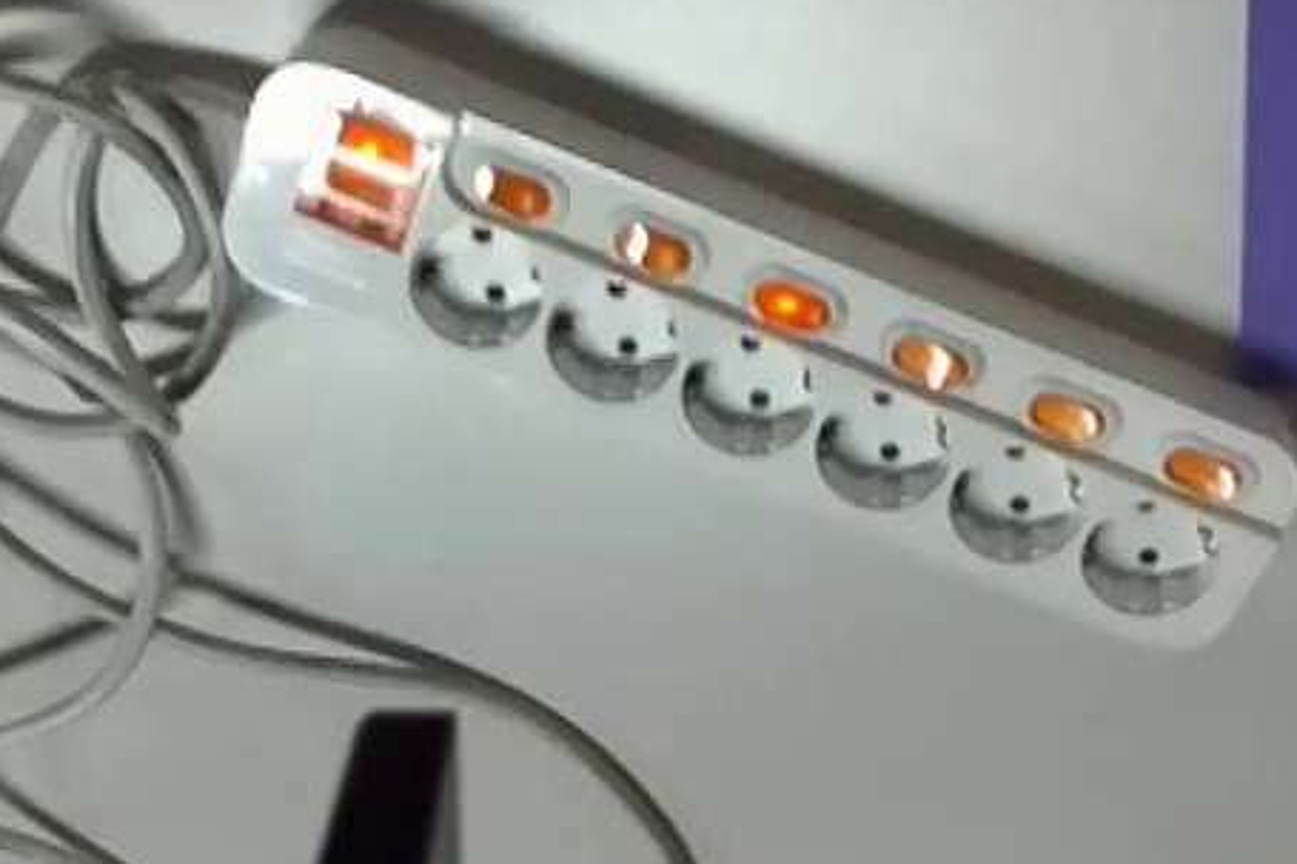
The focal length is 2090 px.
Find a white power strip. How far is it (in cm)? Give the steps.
Position in the image: (685, 306)
Endpoints: (248, 123), (1281, 536)
Apparent size = sqrt((1281 - 248)^2 + (536 - 123)^2) = 1113 px
Real size: about 31.3 cm
Depth = focal length * real size / apparent size = 2090 * 31.3 / 1113 = 58.8 cm
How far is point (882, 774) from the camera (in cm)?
71.4
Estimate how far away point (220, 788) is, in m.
0.758
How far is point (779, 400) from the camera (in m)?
0.611
